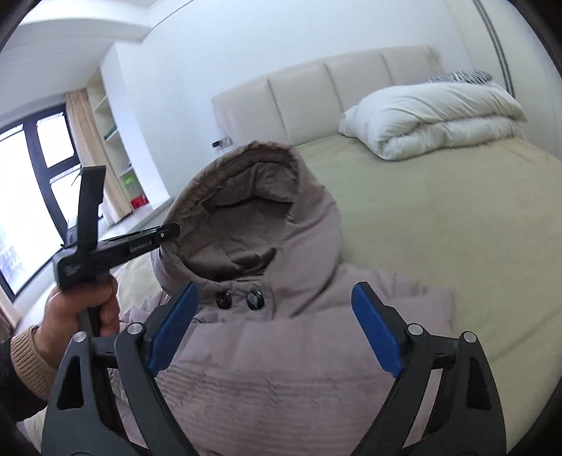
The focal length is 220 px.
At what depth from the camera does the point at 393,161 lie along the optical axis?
0.763m

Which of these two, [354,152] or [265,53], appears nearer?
[354,152]

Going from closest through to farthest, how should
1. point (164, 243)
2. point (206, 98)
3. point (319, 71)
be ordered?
1. point (164, 243)
2. point (319, 71)
3. point (206, 98)

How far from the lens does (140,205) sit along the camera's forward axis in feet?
7.002

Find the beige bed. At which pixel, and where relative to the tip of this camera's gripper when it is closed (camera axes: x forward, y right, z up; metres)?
[439,228], offset (0.229, 0.337, 0.037)

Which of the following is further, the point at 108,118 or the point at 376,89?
the point at 108,118

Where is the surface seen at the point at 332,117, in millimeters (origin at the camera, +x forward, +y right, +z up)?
(1464, 430, 839)

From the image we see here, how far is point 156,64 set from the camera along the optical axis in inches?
61.48

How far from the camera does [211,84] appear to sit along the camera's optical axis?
5.358 ft

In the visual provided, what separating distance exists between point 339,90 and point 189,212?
1.593 meters

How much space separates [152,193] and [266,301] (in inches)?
83.07

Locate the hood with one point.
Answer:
(253, 210)

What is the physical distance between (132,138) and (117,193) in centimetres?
65.9

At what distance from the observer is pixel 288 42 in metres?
1.322

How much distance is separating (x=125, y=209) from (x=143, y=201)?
0.236 metres

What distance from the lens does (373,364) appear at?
182 millimetres

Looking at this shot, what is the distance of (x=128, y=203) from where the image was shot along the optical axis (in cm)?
207.1

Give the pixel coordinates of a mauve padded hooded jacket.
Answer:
(281, 368)

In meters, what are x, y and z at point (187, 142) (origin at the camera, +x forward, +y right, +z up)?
(1.964, -0.884, 0.866)

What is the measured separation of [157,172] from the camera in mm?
1806
